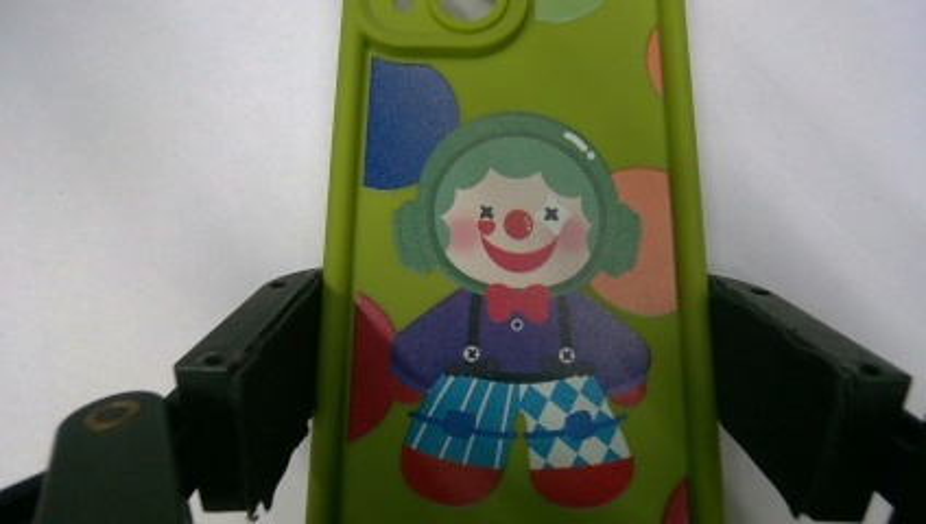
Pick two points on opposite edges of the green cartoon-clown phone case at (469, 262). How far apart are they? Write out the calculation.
Actual span ≈ 6.4 cm
Edge pixels: (326, 262), (702, 262)
Span in the image = 702 − 326 = 376 px
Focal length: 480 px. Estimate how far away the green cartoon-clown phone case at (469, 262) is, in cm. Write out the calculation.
Depth = focal length × actual span ÷ span in the image = 480 × 6.4 ÷ 376 = 8.2 cm
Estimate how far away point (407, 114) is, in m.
0.088
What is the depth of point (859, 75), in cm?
10.7
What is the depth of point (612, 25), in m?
0.089
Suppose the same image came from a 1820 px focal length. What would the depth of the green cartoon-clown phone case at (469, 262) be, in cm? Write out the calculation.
Depth = focal length × actual span ÷ span in the image = 1820 × 6.4 ÷ 376 = 31.0 cm
